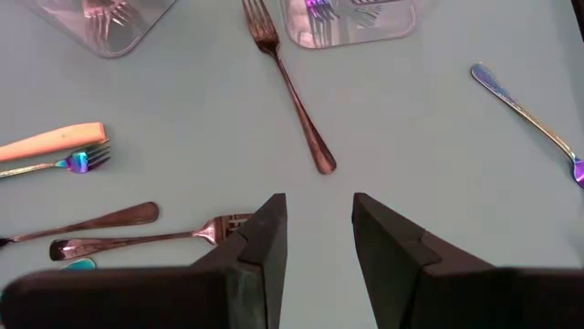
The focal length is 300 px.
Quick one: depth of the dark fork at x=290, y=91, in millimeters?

306 millimeters

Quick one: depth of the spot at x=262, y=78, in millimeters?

311 millimeters

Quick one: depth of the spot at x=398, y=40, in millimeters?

325 millimeters

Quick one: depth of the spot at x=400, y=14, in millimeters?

328 millimeters

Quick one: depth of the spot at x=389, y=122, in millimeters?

305 millimeters

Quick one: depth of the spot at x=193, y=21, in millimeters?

323 millimeters

